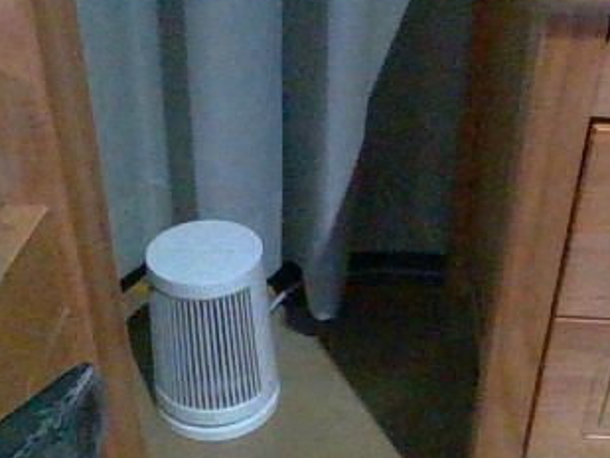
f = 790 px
[request] Which side of the image has the slatted grille in it, left or right?
[reply] Left
[request] Which side should I shove the slatted grille from, right or left, so it slides out of the frame across the closer side edge?
[reply] Right
